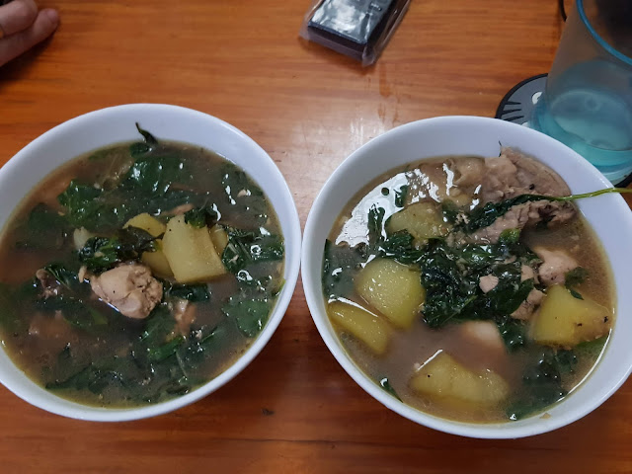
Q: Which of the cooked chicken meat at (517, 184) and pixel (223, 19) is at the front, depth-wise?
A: The cooked chicken meat at (517, 184).
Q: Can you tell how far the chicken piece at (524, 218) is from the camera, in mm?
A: 375 millimeters.
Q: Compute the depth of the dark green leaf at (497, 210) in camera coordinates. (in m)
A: 0.38 meters.
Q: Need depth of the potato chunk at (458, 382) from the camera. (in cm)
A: 35 centimeters.
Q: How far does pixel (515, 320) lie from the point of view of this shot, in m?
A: 0.36 meters.
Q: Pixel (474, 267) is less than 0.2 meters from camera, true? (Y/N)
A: N.
